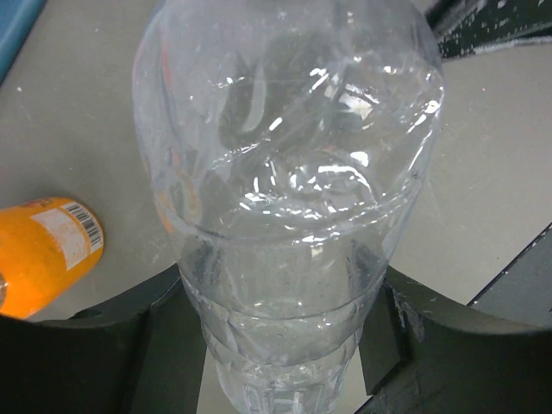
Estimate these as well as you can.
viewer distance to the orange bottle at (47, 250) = 19 centimetres
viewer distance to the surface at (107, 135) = 24 centimetres
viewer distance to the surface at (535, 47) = 26 centimetres
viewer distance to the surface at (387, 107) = 25 centimetres
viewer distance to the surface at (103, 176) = 25 centimetres
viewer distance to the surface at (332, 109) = 25 centimetres
